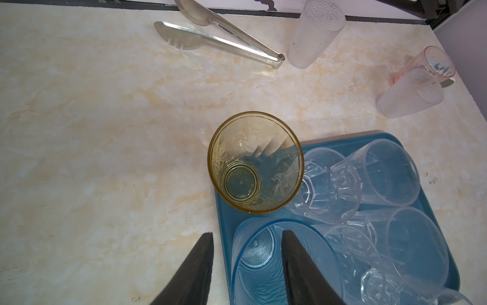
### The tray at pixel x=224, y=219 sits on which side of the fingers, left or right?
Left, as far as I can tell.

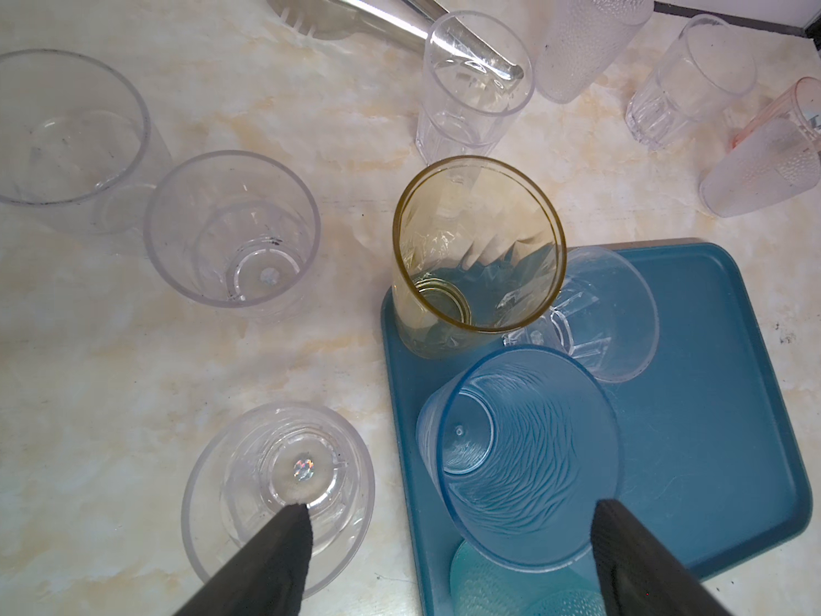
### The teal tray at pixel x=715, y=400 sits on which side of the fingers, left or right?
Right, as far as I can tell.

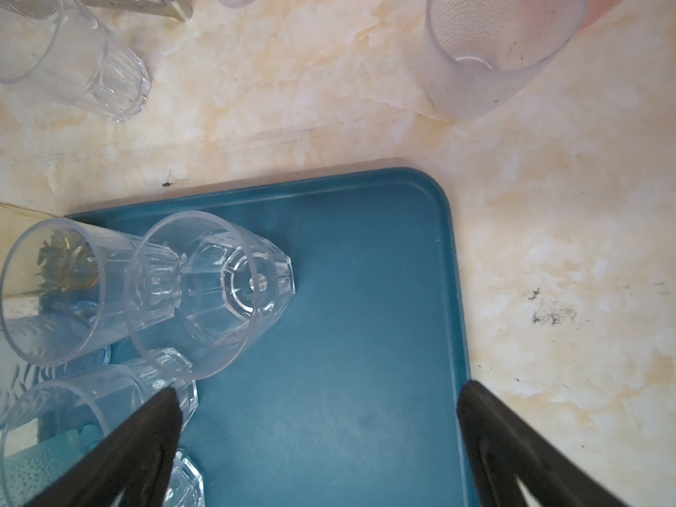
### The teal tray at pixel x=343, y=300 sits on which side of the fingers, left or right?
Right, as far as I can tell.

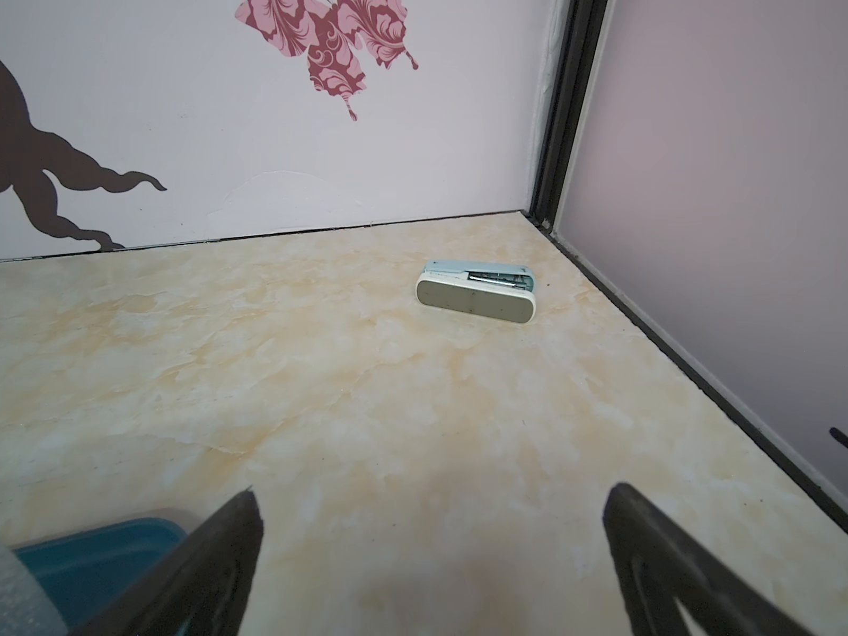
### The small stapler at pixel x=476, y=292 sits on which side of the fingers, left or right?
Right, as far as I can tell.

